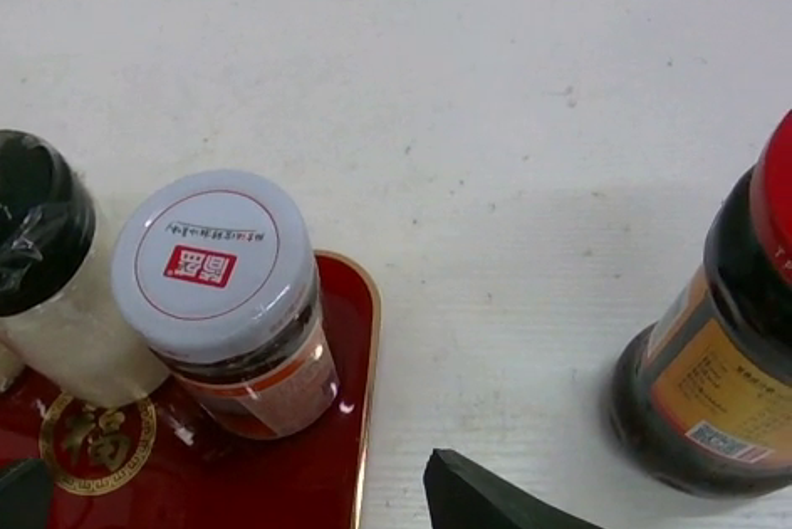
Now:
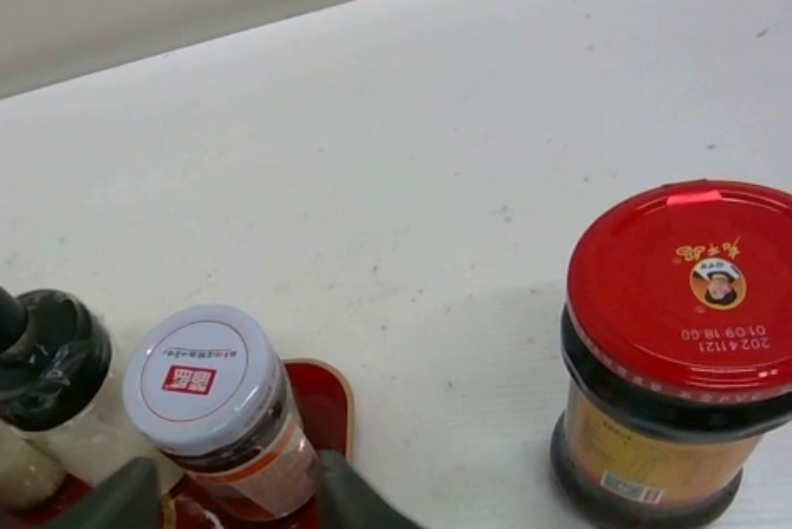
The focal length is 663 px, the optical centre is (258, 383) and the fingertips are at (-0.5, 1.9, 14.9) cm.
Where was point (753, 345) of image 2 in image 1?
out of view
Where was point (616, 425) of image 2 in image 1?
[758, 374]
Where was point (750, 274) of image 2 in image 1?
out of view
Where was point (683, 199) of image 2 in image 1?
out of view
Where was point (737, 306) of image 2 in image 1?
out of view
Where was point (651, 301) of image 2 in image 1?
out of view
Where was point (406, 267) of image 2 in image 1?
[446, 152]
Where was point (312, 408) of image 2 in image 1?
[331, 312]
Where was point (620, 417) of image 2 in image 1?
[775, 365]
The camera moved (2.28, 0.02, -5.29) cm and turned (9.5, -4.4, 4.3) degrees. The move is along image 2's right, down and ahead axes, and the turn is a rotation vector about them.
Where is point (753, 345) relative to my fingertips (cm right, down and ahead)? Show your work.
Same point in image 1: out of view, so can't triangulate
Depth ~ 15.4 cm
Right of the camera ~ 11.7 cm
Down from the camera ~ -0.9 cm
From the fingertips = (right, down, depth) - fingertips = (11.7, -0.9, 15.4) - (-0.5, 1.9, 14.9) = (12.2, -2.8, 0.5) cm
Between the fingers? no
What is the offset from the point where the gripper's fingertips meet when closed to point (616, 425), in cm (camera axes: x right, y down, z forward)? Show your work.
Same point in image 1: (758, 374)
Lens distortion: small
Corrected for the turn = (758, 374) rotated by (-9.5, 4.4, -4.3) degrees = (849, 445)
Parallax in x = 849 - 616 = 233 px
Pixels from centre = 849 - 258 = 591 px
Depth = (focal length * move right - pixels from centre * move ahead) / parallax = (663 * 2.28 - 591 * (-5.29)) / 233 = (1511.64 - (-3126.39)) / 233 = 4638.03 / 233 = 19.9 cm
Right of the camera ~ 10.9 cm
Down from the camera ~ 1.3 cm
From the fingertips = (right, down, depth) - fingertips = (10.9, 1.3, 19.9) - (-0.5, 1.9, 14.9) = (11.4, -0.6, 5.0) cm
Between the fingers? no
